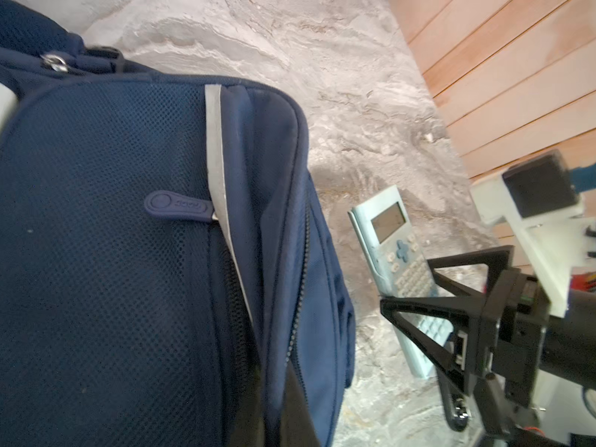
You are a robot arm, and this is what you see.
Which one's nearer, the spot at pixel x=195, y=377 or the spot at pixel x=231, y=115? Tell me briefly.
Looks like the spot at pixel x=195, y=377.
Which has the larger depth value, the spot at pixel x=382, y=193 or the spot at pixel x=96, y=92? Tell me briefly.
The spot at pixel x=382, y=193, I'd say.
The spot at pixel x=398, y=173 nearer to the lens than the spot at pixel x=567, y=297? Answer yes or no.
No
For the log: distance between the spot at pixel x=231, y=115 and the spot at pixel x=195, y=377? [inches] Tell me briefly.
Around 4.9 inches, point to point.
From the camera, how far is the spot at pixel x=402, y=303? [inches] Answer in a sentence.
It's about 8.7 inches away.
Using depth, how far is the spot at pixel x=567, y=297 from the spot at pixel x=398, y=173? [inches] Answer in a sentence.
They're about 10.4 inches apart.
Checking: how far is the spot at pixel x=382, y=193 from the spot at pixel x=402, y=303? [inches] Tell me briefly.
Looks like 3.8 inches.
